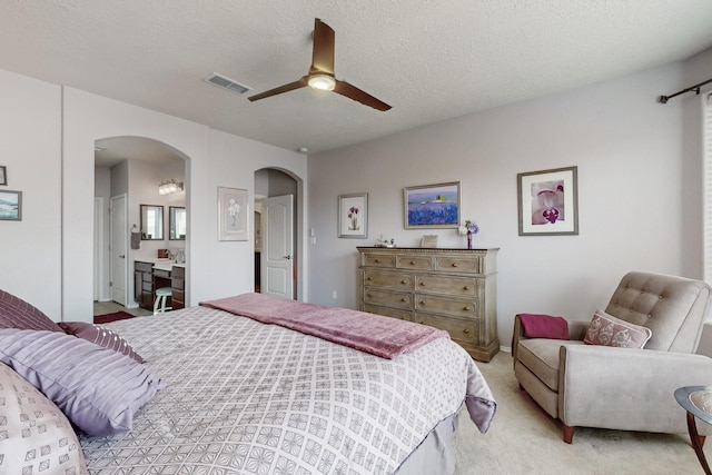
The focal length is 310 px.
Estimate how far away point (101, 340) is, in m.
1.36
